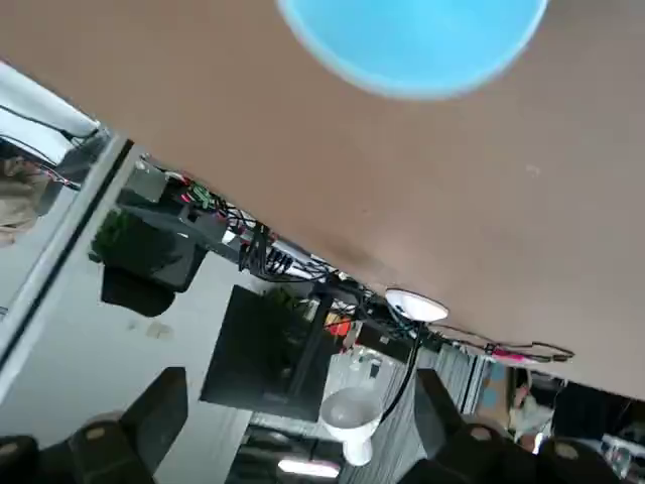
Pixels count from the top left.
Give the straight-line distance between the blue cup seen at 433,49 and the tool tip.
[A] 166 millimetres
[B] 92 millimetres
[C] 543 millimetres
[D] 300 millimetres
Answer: [A]
